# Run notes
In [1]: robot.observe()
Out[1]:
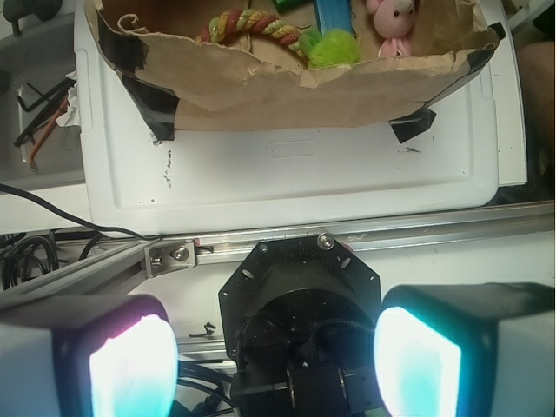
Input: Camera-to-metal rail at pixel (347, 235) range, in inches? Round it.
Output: Approximately 10 in.
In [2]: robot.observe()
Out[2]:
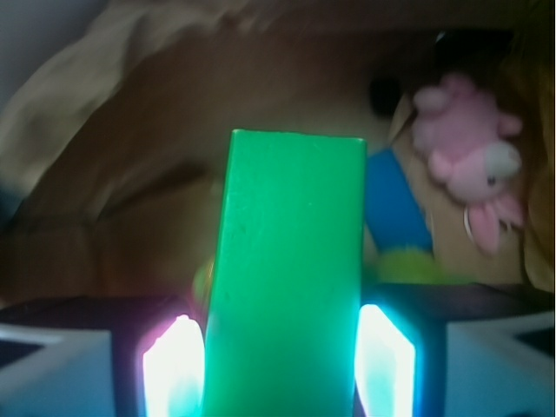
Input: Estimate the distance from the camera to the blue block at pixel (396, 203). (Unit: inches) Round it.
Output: I'd say 6 in.
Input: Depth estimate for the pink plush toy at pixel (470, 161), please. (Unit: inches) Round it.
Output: Around 6 in.
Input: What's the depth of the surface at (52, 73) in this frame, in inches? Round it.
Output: Its depth is about 4 in.
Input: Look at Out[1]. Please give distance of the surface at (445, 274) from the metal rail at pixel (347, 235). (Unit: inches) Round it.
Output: ~4 in
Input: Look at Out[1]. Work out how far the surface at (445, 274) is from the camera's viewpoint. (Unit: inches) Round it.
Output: 10 in.
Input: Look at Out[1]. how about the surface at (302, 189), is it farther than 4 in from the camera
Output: yes
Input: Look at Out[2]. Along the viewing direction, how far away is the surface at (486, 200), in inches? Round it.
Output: Looks like 6 in.
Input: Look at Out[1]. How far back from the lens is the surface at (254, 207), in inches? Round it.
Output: 10 in from the camera.
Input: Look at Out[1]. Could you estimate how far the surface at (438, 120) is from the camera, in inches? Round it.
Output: Depth: 10 in.
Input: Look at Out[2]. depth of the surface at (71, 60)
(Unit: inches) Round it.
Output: 4 in.
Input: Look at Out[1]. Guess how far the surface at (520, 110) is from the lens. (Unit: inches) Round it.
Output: Looks like 10 in.
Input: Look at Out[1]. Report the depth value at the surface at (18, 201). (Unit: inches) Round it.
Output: The surface at (18, 201) sits about 10 in away.
